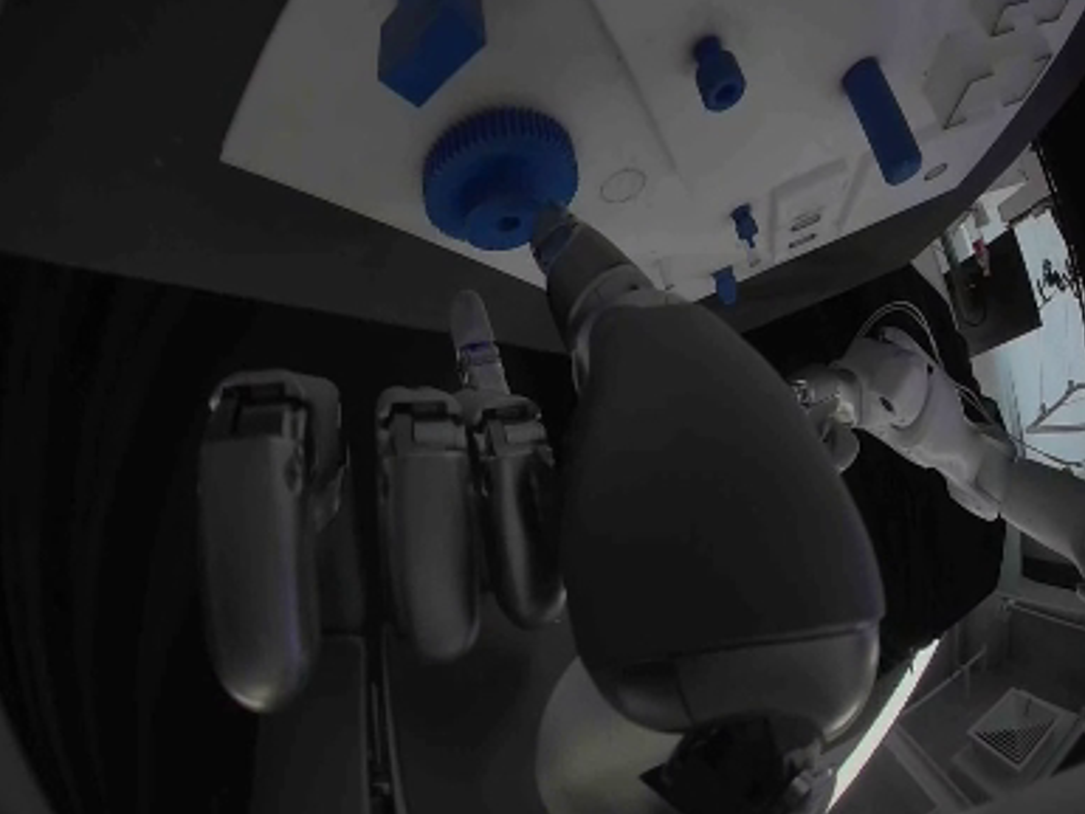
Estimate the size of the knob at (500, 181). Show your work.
Actual size ≈ 4.5 cm
Endpoints: (500, 108), (500, 249)
Apparent size = 249 - 108 = 141 px
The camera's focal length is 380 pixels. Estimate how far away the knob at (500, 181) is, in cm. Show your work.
Depth = focal length × actual size / apparent size = 380 × 4.5 / 141 = 12.1 cm
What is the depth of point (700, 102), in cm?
11.1
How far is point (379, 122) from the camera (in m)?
0.100
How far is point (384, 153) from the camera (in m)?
0.112
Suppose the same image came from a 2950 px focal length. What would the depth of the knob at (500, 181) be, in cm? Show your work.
Depth = focal length × actual size / apparent size = 2950 × 4.5 / 141 = 94.1 cm
